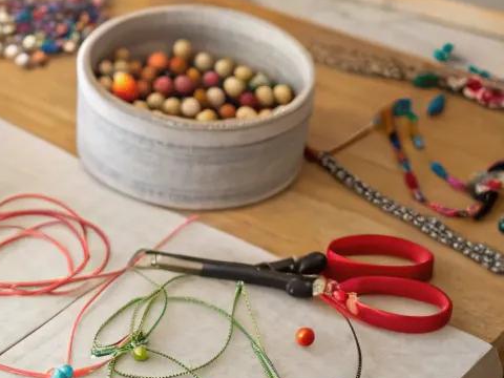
1. How far back from the lens is the spot at (x=364, y=126)?
4.5 feet
2. how far away is the red cord at (x=24, y=289) from the small white container at (x=187, y=142)
0.4 feet
3. What is the distance between the camera and the small white container at (x=187, y=142)?
4.1 feet
